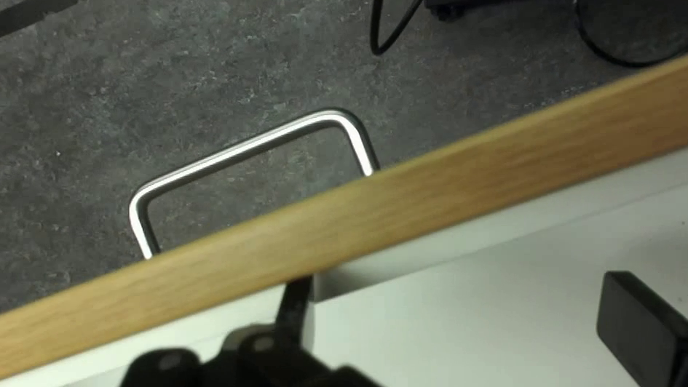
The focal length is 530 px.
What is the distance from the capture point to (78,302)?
0.154m

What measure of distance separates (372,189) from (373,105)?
2.834 feet

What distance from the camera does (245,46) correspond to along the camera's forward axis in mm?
1031

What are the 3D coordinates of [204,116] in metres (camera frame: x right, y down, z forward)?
(-0.271, -0.151, 1.057)

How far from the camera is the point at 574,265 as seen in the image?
0.778 ft

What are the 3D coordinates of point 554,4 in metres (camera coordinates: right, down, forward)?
(0.350, -0.314, 0.903)

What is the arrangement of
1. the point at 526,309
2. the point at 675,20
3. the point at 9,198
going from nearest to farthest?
the point at 526,309 → the point at 675,20 → the point at 9,198

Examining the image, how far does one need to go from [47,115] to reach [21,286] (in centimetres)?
38.5

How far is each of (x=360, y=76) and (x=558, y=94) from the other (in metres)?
0.343

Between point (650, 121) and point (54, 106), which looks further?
point (54, 106)

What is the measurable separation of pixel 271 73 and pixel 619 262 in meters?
0.868

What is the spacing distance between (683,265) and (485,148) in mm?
158

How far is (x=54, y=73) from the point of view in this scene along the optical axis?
1133mm

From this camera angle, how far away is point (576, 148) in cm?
12.2

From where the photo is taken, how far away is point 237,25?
103.2cm

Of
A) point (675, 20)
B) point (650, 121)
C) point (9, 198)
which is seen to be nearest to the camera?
point (650, 121)

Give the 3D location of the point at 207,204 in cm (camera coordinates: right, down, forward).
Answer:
(-26.8, 2.3, 105.8)

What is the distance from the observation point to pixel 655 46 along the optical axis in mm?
871

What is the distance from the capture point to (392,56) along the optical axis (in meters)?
0.970

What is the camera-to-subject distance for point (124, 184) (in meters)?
1.106

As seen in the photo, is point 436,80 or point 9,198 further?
point 9,198

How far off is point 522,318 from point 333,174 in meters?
0.768
